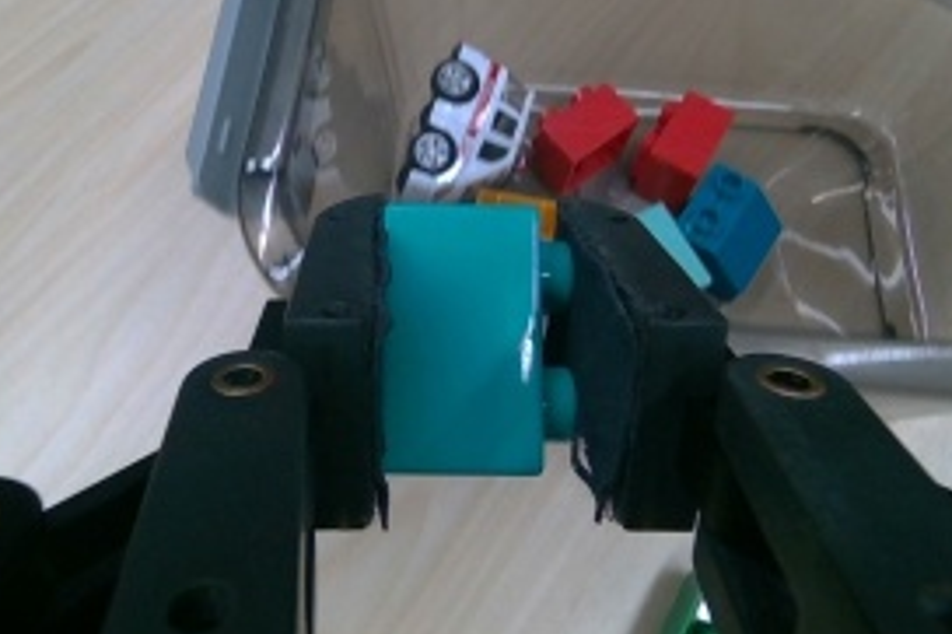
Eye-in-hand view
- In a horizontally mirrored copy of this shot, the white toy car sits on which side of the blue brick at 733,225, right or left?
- Right
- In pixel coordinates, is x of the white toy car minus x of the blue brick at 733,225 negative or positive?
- Negative
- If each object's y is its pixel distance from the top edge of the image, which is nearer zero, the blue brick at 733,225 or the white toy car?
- The white toy car
